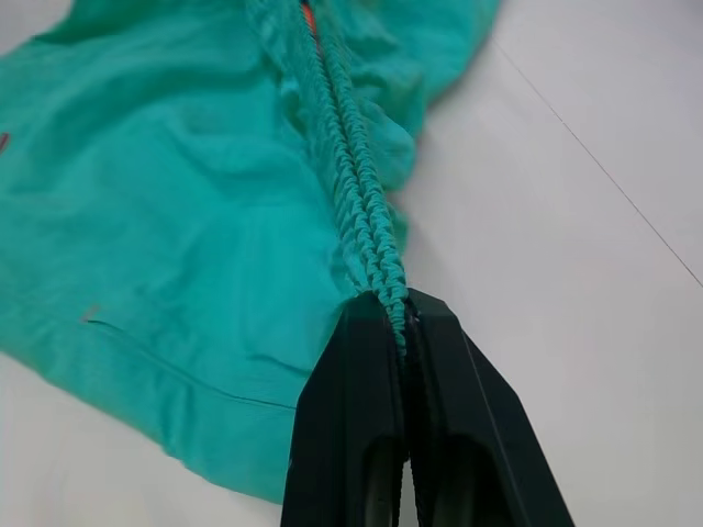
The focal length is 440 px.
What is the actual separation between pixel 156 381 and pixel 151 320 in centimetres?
2.5

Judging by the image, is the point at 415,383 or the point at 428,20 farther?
the point at 428,20

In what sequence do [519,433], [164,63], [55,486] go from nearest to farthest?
[519,433]
[55,486]
[164,63]

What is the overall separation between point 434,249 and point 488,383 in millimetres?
156

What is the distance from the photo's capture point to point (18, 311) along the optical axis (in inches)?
7.09

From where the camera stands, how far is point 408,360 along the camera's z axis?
0.253 ft

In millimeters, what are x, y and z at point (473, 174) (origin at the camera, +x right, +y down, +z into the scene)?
(70, -49, 242)

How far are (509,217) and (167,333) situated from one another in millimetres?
177

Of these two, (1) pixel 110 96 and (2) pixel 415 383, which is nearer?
(2) pixel 415 383

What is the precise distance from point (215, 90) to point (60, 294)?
128 millimetres

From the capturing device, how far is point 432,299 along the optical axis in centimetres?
8.3

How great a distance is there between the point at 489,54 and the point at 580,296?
0.168 metres

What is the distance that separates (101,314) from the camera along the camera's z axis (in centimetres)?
17.5

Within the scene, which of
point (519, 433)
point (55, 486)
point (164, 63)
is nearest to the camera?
point (519, 433)

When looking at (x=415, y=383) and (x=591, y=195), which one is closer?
(x=415, y=383)

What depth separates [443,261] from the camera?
21.7 cm

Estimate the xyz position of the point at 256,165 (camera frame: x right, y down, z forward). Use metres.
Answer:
(-0.044, -0.046, 0.206)

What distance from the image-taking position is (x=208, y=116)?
0.733ft

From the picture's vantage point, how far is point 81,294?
182 mm

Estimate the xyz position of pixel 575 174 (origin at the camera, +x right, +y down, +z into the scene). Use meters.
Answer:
(0.132, -0.052, 0.252)

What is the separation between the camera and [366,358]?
0.068m

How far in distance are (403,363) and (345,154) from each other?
0.054 meters

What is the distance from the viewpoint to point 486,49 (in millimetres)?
283
